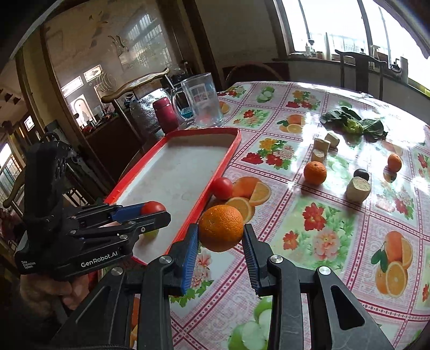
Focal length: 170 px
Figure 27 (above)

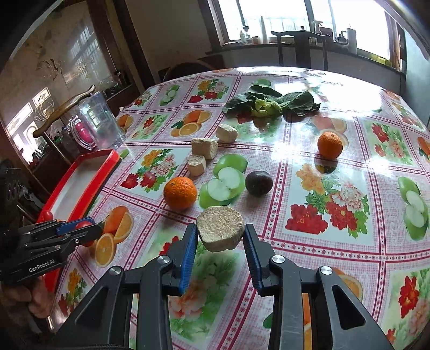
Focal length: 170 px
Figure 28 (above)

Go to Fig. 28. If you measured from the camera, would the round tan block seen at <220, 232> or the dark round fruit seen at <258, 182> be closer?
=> the round tan block
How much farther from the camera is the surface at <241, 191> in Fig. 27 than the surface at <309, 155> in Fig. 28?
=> 6.1 centimeters
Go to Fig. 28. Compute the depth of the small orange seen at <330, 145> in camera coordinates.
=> 16.2 centimeters
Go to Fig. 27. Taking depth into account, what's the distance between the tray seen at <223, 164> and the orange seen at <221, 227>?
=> 17.0 centimeters
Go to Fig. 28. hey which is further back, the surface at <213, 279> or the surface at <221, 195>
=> the surface at <221, 195>
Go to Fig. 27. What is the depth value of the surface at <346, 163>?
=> 22.7 centimeters
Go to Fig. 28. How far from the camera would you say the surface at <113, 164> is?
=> 26.8 centimeters
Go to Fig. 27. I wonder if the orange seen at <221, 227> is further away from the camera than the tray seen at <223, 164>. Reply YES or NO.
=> NO
